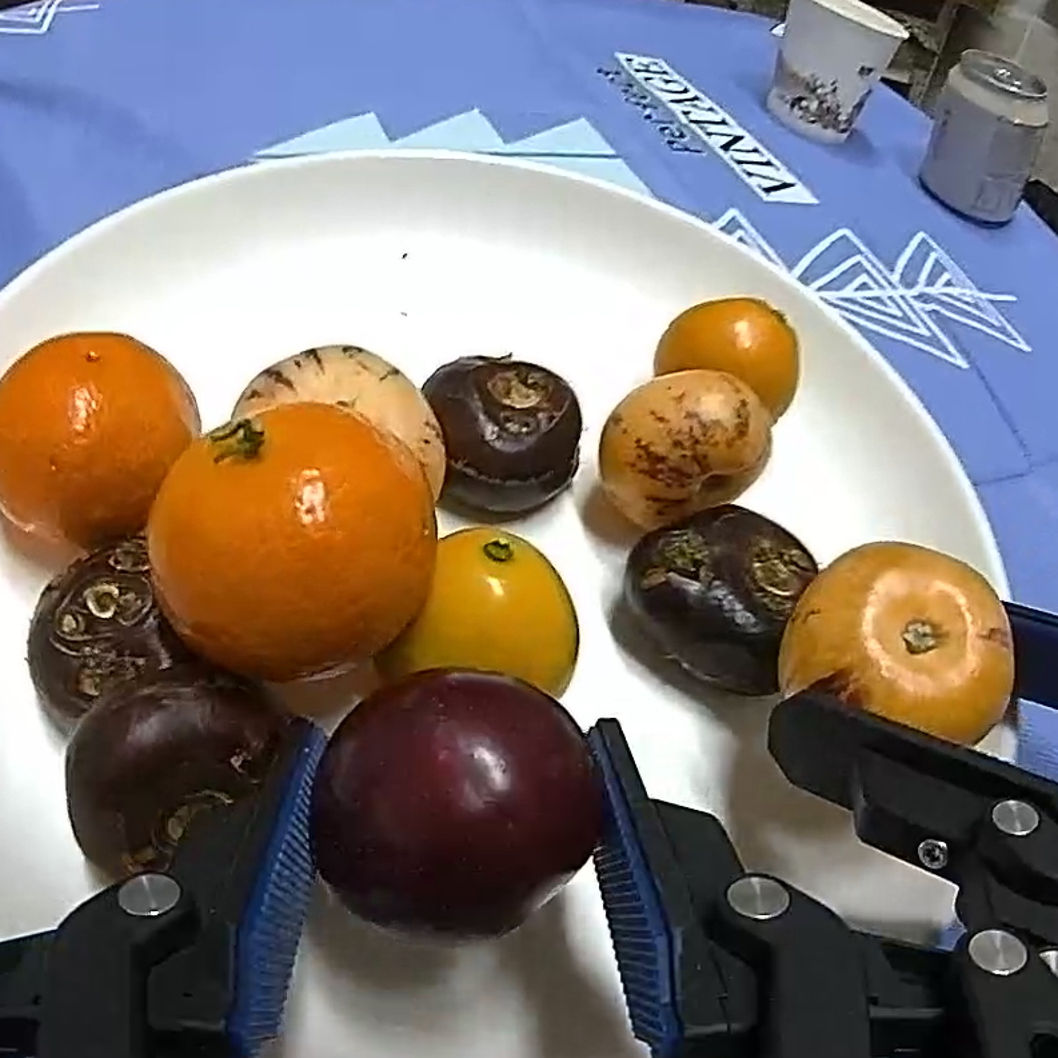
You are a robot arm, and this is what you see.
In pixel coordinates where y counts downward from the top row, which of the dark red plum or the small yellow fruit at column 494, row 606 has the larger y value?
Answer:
The dark red plum.
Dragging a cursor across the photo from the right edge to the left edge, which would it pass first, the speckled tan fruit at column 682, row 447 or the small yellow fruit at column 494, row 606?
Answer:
The speckled tan fruit.
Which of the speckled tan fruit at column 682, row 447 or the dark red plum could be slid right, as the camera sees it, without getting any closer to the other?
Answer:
The speckled tan fruit.
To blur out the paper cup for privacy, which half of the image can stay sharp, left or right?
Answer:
Left.
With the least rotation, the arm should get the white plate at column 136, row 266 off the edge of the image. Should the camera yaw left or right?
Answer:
Right.
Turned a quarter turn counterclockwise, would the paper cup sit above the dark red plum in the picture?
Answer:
Yes.
